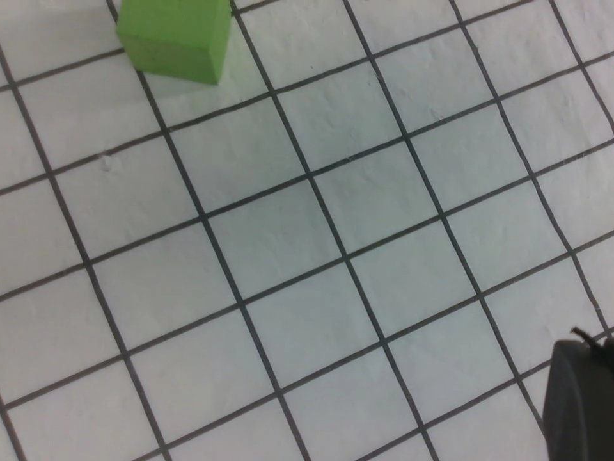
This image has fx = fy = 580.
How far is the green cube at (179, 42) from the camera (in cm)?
22.0
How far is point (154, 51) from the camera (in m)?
0.219
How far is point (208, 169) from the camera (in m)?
0.239
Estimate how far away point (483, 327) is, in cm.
24.8
